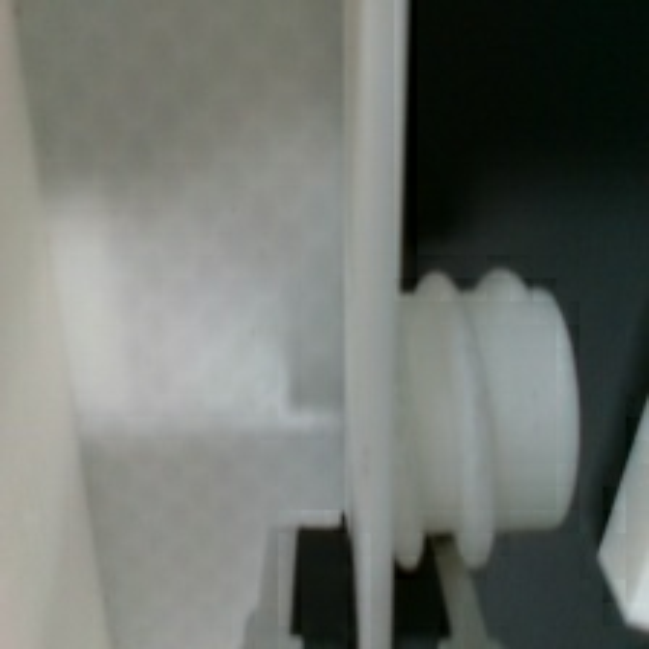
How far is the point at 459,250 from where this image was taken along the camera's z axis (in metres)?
0.095

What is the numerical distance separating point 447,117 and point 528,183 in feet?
0.061

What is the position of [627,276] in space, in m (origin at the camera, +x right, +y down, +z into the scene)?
(0.062, -0.005, 0.096)

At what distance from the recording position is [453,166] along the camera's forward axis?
91 mm

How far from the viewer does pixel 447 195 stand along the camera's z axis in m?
0.093

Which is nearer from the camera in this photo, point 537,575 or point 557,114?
point 557,114

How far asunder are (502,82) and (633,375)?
0.159ft

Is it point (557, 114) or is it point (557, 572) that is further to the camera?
point (557, 572)

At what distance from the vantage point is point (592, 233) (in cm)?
9.4

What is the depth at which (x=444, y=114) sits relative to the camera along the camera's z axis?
89 millimetres

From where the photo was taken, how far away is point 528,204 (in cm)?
9.3

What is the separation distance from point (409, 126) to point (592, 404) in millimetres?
55

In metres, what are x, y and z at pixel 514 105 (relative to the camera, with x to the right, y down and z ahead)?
(0.036, -0.023, 0.089)

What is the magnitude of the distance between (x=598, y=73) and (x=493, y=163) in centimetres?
2.1

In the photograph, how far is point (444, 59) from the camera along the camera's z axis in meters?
0.087

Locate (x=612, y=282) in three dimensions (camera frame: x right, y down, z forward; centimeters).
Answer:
(5.9, -0.4, 9.6)

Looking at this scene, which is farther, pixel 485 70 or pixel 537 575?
pixel 537 575

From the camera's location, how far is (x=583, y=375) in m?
0.101

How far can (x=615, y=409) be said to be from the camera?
4.05 inches

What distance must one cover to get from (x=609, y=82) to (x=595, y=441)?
1.78 inches
